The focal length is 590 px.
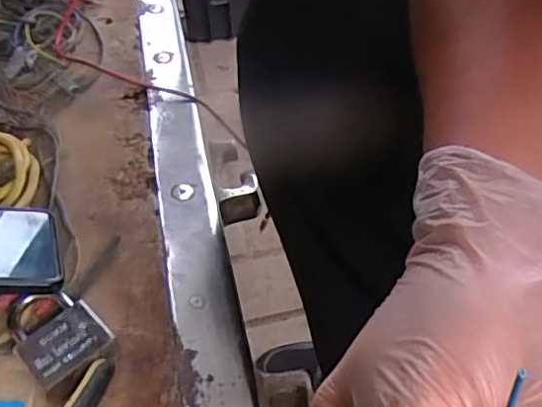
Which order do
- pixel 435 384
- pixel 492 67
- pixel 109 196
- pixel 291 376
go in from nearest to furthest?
pixel 435 384
pixel 492 67
pixel 291 376
pixel 109 196

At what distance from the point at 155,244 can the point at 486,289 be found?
0.260 m

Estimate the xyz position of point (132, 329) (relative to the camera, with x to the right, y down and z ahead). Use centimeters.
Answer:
(-8.3, 7.6, 35.9)

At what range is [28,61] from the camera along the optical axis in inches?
21.95

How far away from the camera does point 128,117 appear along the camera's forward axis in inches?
19.84

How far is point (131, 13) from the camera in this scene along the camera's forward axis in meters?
0.620

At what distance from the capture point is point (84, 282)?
1.257ft

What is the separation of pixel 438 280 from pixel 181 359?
0.638ft

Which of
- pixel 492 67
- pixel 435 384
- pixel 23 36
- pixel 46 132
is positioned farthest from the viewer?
pixel 23 36

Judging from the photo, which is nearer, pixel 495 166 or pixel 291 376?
pixel 495 166

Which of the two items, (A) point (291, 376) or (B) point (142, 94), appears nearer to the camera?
(A) point (291, 376)

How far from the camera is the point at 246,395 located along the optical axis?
1.090 feet

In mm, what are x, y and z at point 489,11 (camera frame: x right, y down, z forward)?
(94, -83, 256)

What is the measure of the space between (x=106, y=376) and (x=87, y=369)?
1.4 cm

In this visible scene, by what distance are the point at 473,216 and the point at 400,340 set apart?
51 mm

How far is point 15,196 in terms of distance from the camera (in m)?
0.427

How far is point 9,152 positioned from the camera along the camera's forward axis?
46.3 cm

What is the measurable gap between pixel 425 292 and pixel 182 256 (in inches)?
9.14

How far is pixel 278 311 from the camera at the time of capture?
29.04 inches

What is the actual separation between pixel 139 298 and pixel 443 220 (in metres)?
0.226

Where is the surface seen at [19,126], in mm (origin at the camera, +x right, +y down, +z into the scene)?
(-210, -64, 498)

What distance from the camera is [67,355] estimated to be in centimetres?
33.1

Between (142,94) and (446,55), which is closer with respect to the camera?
(446,55)
